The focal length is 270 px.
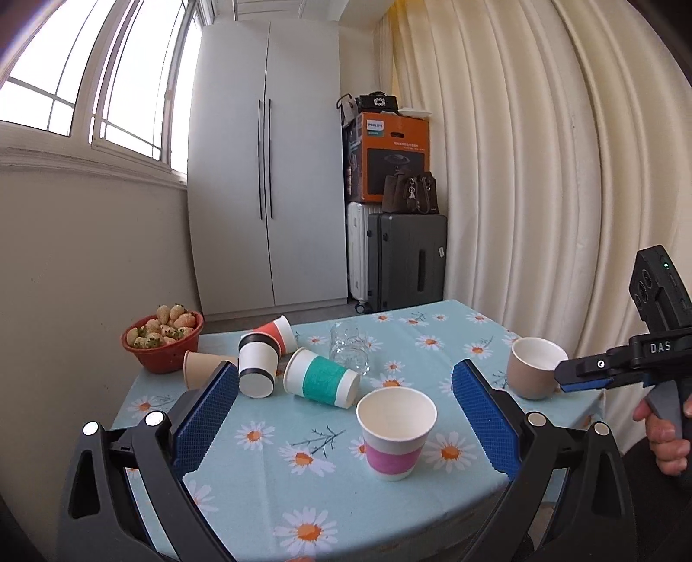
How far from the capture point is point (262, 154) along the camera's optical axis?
1.437 meters

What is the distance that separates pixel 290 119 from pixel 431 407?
5.684 ft

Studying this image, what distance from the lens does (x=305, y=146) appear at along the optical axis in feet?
4.913

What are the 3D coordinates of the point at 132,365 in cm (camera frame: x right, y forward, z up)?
(-76.9, 69.8, -27.4)

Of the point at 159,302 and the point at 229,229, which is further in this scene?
the point at 229,229

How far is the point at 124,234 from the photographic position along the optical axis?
71.7cm

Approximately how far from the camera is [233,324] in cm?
160.3

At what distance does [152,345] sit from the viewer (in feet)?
1.189

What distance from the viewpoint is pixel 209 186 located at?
1.399m

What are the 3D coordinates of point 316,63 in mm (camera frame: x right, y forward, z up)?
(-206, 1315, 1524)

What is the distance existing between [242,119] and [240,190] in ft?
1.539

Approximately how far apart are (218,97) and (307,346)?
1670 mm

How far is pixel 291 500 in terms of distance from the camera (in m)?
0.210

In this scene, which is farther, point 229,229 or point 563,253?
point 229,229

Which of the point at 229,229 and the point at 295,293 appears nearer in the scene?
the point at 229,229

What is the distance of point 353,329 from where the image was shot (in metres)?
0.448

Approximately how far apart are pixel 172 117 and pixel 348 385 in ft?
5.434

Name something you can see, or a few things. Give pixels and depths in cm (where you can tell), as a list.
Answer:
- clear glass (350, 348)
- green-banded cup (322, 383): 34.1 cm
- orange cup (277, 331): 46.6 cm
- black-banded cup (257, 368): 36.5 cm
- pink-banded paper cup (396, 432): 22.1 cm
- beige mug (534, 372): 29.3 cm
